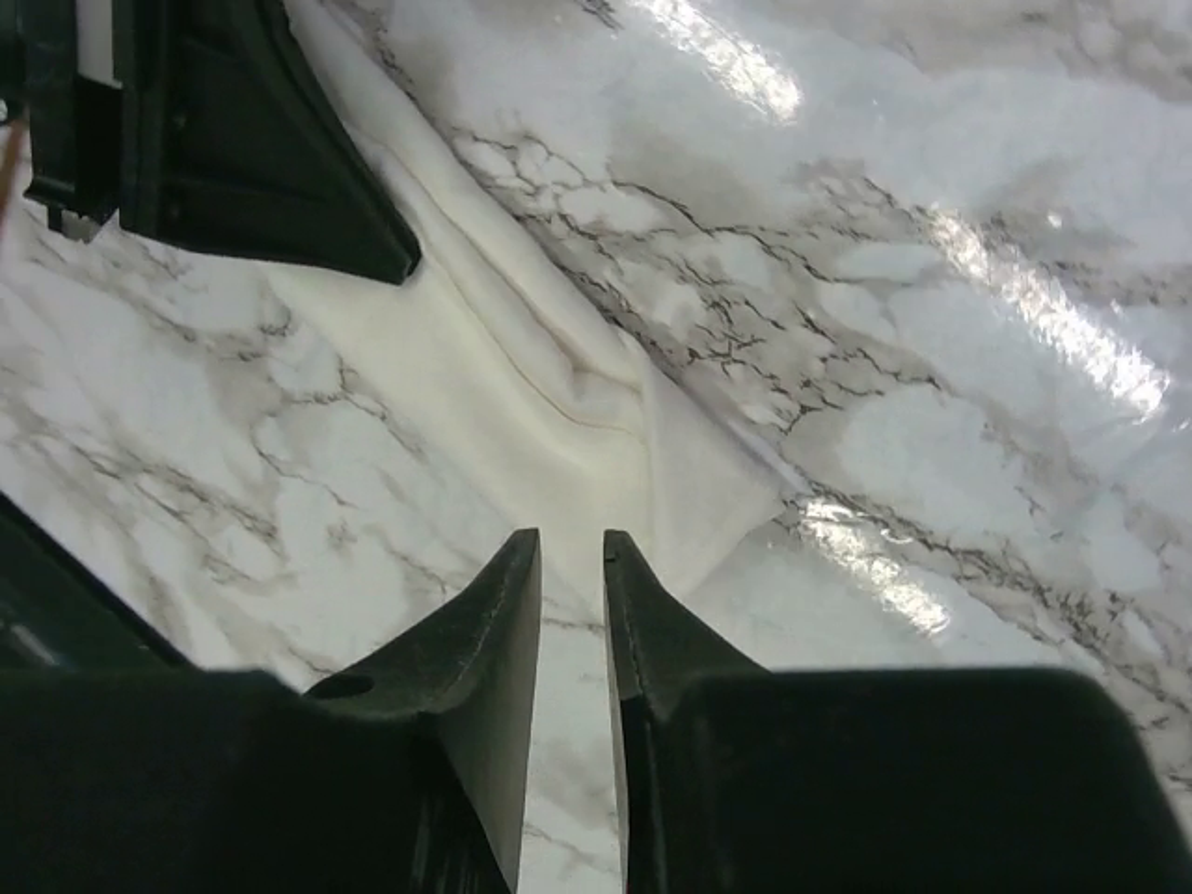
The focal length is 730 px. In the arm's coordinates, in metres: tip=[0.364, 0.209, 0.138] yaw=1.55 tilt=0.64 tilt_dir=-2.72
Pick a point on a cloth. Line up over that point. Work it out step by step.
Cloth: pixel (487, 352)
Going straight down, the gripper lands at: (686, 412)
Gap right in the picture: about -0.076 m
Gap up in the picture: about 0.018 m
Picture right, in the arm's axes = (cos(yaw), sin(yaw)) = (cos(1.55), sin(1.55)) = (0.021, 1.000)
Picture up, in the arm's axes = (-sin(yaw), cos(yaw)) = (-1.000, 0.021)
Move = gap right * picture right + gap up * picture up = -0.076 * (0.021, 1.000) + 0.018 * (-1.000, 0.021) = (-0.020, -0.076) m
Target = tip + move = (0.364, 0.209) + (-0.020, -0.076) = (0.344, 0.133) m
Distance to move = sqrt((-0.020)^2 + (-0.076)^2) = 0.079 m
Lined up before the move (within 0.02 m)? 0.079 >= 0.02, so no
